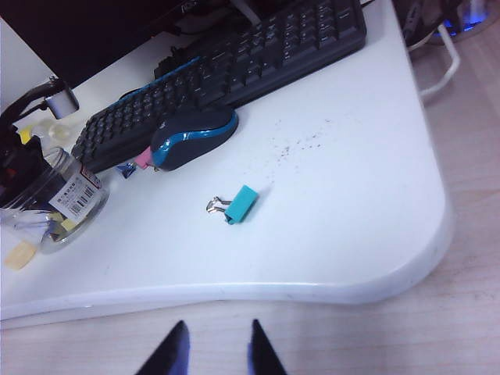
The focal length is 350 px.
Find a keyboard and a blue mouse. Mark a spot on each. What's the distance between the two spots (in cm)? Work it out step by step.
Keyboard: pixel (309, 34), depth ≈ 35.4 cm
Blue mouse: pixel (186, 134), depth ≈ 33.8 cm
Gap in the image plane ≈ 15.7 cm
Depth gap = 35.4 − 33.8 = 1.6 cm
Distance = √(gap in the image plane² + depth gap²) = √(15.7² + 1.6²) = 15.8 cm
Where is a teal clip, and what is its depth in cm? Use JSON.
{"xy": [238, 207], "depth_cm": 24.2}
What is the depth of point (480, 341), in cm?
17.9
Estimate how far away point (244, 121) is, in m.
0.355
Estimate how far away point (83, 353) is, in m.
0.318
